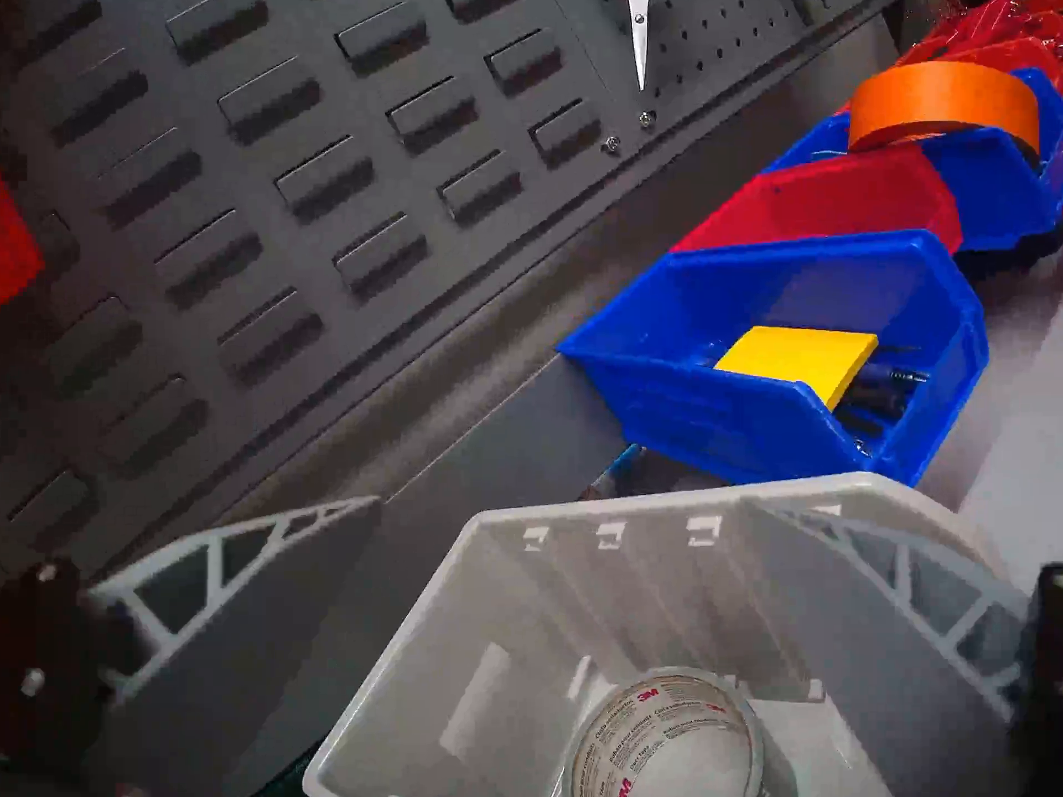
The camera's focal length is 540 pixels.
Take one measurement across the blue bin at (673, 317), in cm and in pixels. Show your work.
Actual size ≈ 19.5 cm
Edge pixels: (592, 381), (987, 351)
Size in the image = √((987 - 592)² + (381 - 351)²) = 396 px
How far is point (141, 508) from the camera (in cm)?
25.1
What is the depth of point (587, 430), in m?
0.333
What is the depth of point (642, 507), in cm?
21.9
